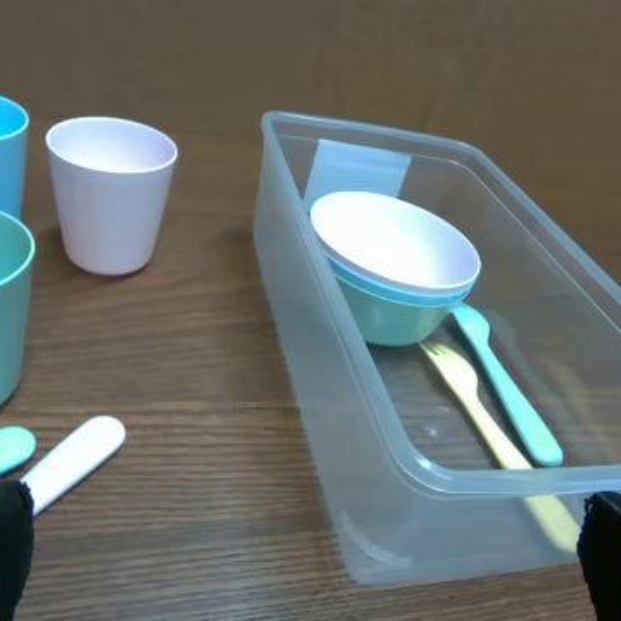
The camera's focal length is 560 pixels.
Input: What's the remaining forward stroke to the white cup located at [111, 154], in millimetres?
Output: 308 mm.
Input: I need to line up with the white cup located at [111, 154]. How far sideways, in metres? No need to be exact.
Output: Left: 0.13 m.
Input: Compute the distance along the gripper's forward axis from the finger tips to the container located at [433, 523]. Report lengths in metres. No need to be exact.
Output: 0.08 m.
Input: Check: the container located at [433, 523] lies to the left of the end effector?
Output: Nope.
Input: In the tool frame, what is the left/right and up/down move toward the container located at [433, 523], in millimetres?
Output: Right: 46 mm, down: 87 mm.
